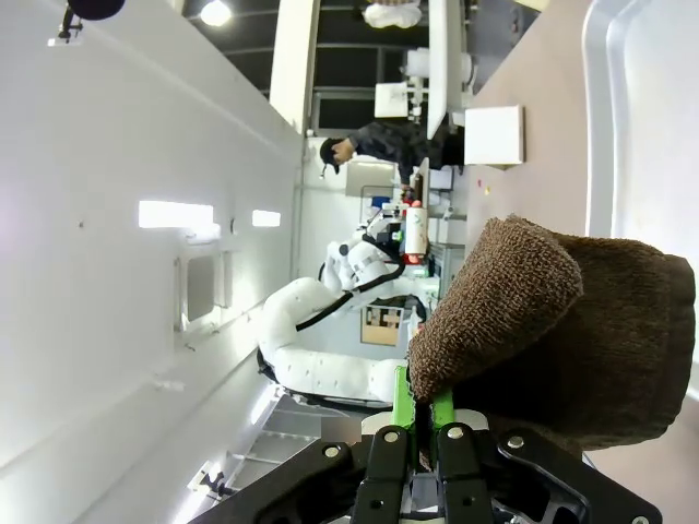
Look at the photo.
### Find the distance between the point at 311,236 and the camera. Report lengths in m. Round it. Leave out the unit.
6.14

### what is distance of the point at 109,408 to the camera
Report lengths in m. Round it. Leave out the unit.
2.00

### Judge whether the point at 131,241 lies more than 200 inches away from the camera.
Nope

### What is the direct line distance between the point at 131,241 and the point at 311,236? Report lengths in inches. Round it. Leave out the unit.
157

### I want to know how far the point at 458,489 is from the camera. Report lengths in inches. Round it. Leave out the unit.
3

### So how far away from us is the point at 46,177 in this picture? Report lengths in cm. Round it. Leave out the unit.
147

